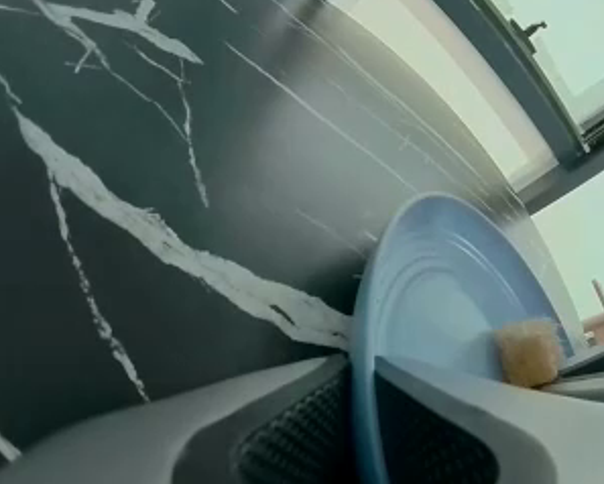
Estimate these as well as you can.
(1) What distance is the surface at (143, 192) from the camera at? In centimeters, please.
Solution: 10.6
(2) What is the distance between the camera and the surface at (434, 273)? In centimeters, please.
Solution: 16.2
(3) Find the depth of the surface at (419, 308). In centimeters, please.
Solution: 14.8
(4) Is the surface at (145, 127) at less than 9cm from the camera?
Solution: no
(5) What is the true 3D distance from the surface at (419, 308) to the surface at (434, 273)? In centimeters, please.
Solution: 2.5
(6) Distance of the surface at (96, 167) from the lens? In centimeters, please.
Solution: 9.9
